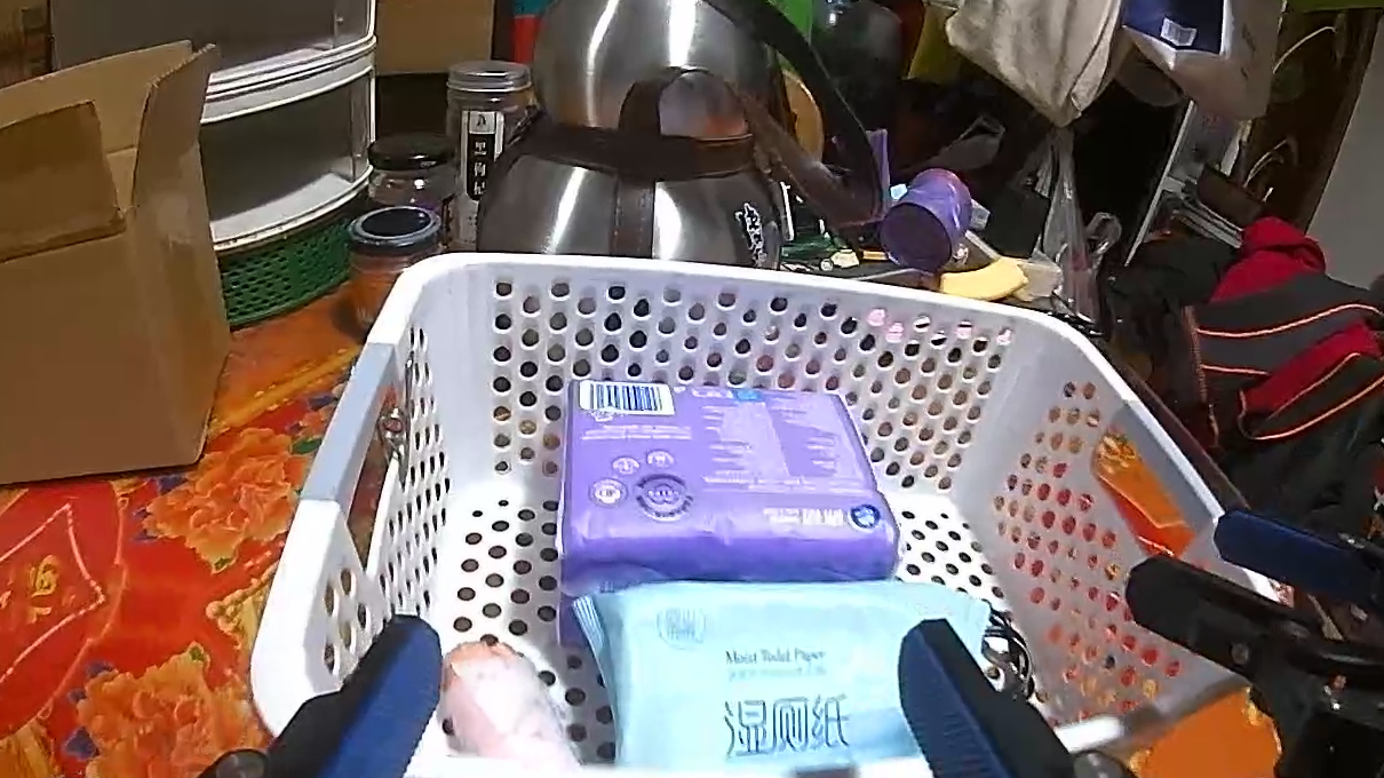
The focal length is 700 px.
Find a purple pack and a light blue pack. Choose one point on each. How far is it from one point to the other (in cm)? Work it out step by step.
Purple pack: pixel (677, 479), depth ~ 24.2 cm
Light blue pack: pixel (722, 675), depth ~ 20.8 cm
Gap in the image plane ~ 6.0 cm
Depth gap = 24.2 - 20.8 = 3.4 cm
Straight-line distance = sqrt(gap in the image plane**2 + depth gap**2) = sqrt(6.0**2 + 3.4**2) = 6.9 cm
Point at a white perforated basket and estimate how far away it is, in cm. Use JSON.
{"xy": [983, 412], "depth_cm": 33.3}
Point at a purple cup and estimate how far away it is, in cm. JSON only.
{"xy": [925, 227], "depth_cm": 51.9}
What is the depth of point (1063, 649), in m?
0.274
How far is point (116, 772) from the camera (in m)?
0.186
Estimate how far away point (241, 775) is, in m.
0.071
